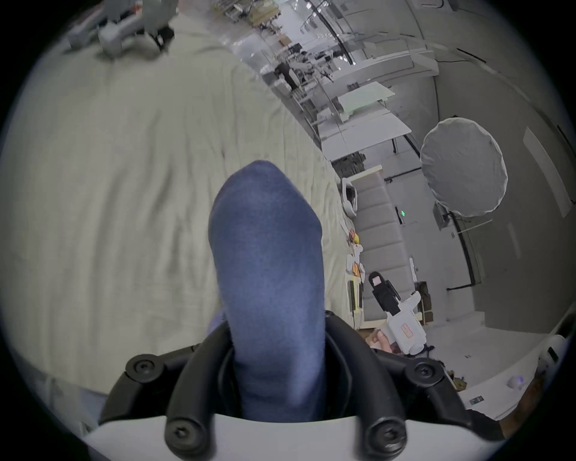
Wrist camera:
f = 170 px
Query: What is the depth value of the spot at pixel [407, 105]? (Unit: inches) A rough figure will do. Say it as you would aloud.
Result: One hundred seventy-one inches.
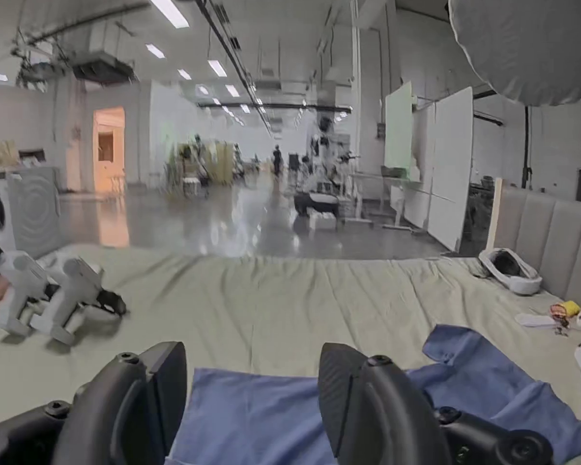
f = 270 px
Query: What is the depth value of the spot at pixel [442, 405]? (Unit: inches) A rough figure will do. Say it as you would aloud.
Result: Fourteen inches.
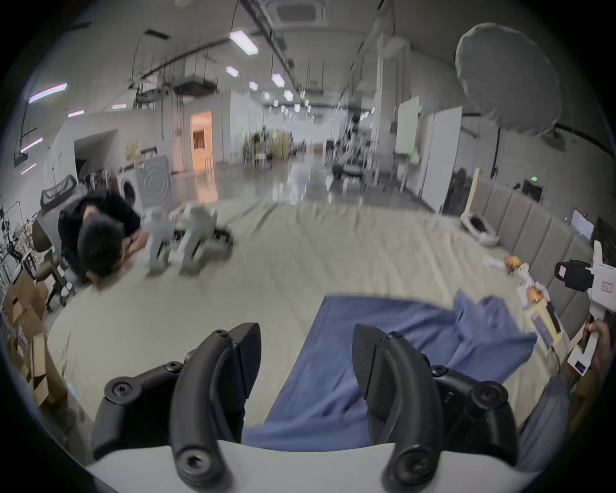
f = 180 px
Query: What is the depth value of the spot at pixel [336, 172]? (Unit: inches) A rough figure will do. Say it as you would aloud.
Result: One hundred fifty-one inches.
